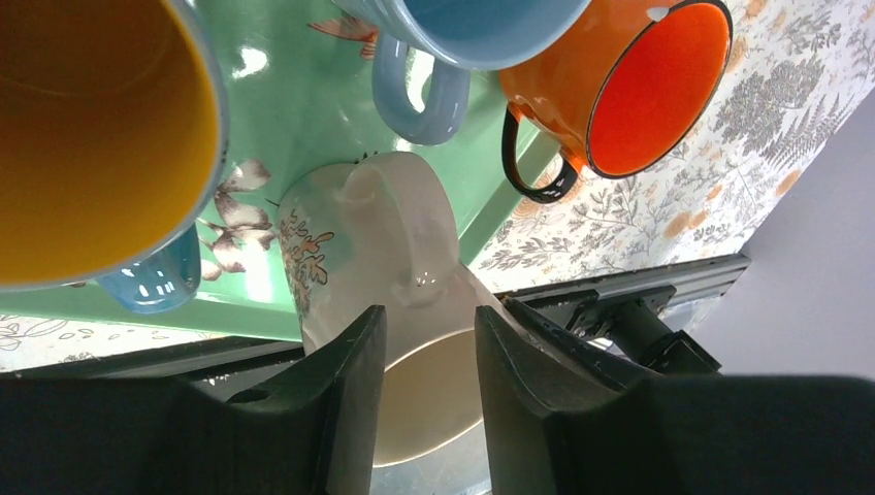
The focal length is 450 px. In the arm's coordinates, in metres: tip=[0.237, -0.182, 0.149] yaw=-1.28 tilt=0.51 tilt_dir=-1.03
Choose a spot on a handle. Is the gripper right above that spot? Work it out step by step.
Handle: pixel (413, 222)
Going straight down, the gripper lands at: (391, 248)
Offset right in the image: about 0.008 m
Offset up in the image: about 0.013 m
Image right, in the arm's axes = (cos(yaw), sin(yaw)) = (cos(-1.28), sin(-1.28)) = (0.287, -0.958)
Image up, in the arm's axes = (-sin(yaw), cos(yaw)) = (0.958, 0.287)
Move = offset right * image right + offset up * image up = 0.008 * (0.287, -0.958) + 0.013 * (0.958, 0.287) = (0.015, -0.004) m
New position = tip + move = (0.237, -0.182) + (0.015, -0.004) = (0.252, -0.186) m
Distance to move = sqrt(0.015^2 + (-0.004)^2) = 0.016 m
Lined up (within 0.02 m)? 0.016 < 0.02, so yes
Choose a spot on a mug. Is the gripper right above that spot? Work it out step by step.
Mug: pixel (341, 232)
Going straight down, the gripper lands at: (391, 248)
Offset right in the image: about -0.010 m
Offset up in the image: about -0.014 m (measured in the arm's xy plane; from this camera angle, the point appears above the landing spot)
Image right, in the arm's axes = (cos(yaw), sin(yaw)) = (cos(-1.28), sin(-1.28)) = (0.287, -0.958)
Image up, in the arm's axes = (-sin(yaw), cos(yaw)) = (0.958, 0.287)
Move = offset right * image right + offset up * image up = -0.010 * (0.287, -0.958) + (-0.014) * (0.958, 0.287) = (-0.016, 0.006) m
New position = tip + move = (0.237, -0.182) + (-0.016, 0.006) = (0.221, -0.176) m
Distance to move = sqrt((-0.016)^2 + 0.006^2) = 0.017 m
Lined up (within 0.02 m)? 0.017 < 0.02, so yes
